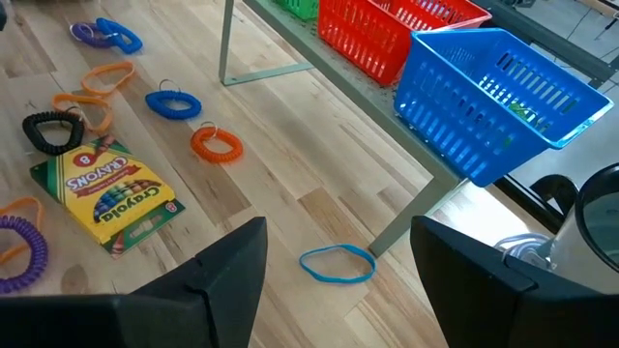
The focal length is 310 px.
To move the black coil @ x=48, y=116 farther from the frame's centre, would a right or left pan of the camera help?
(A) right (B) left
A
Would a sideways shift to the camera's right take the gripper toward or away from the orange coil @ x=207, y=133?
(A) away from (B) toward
A
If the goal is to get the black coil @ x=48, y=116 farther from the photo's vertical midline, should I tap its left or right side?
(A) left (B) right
B
